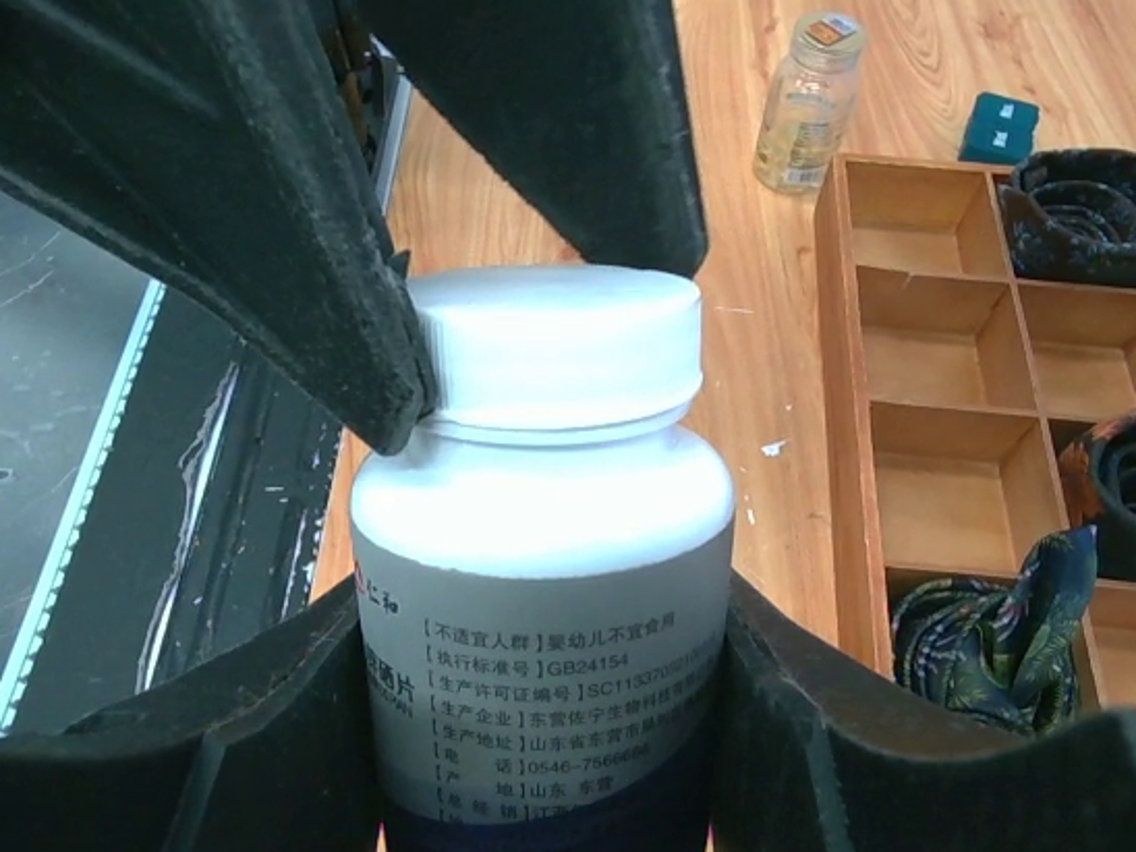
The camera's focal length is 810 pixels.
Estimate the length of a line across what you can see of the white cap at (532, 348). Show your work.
Physical span ~ 3.1 cm
Endpoints: (430, 348), (699, 348)
Apparent span = 699 - 430 = 269 px
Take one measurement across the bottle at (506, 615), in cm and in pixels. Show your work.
Physical span ~ 4.5 cm
Endpoints: (361, 615), (724, 615)
Apparent span = 724 - 361 = 363 px
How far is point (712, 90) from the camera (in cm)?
56.3
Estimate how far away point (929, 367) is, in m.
0.443
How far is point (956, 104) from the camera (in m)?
0.559
